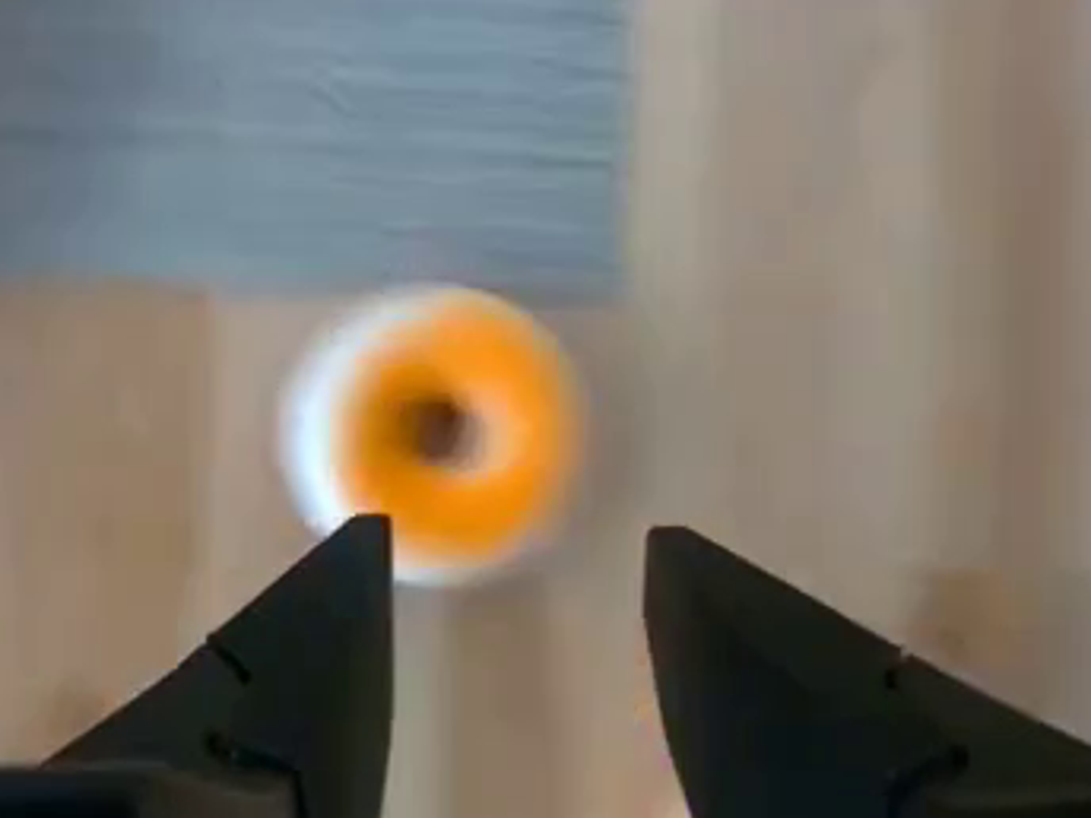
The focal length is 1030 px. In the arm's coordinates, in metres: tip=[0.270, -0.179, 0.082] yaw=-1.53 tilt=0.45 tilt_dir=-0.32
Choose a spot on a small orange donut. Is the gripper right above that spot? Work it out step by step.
Small orange donut: at (432, 429)
Where the gripper would land: (430, 528)
Gap right in the image: about 0.001 m
Gap up in the image: about 0.017 m
Image right, in the arm's axes = (cos(yaw), sin(yaw)) = (cos(-1.53), sin(-1.53)) = (0.041, -0.999)
Image up, in the arm's axes = (-sin(yaw), cos(yaw)) = (0.999, 0.041)
Move = gap right * image right + gap up * image up = 0.001 * (0.041, -0.999) + 0.017 * (0.999, 0.041) = (0.017, 0.000) m
Target = tip + move = (0.270, -0.179) + (0.017, 0.000) = (0.287, -0.179) m
Distance to move = sqrt(0.017^2 + 0.000^2) = 0.017 m
Lined up (within 0.02 m)? 0.017 < 0.02, so yes
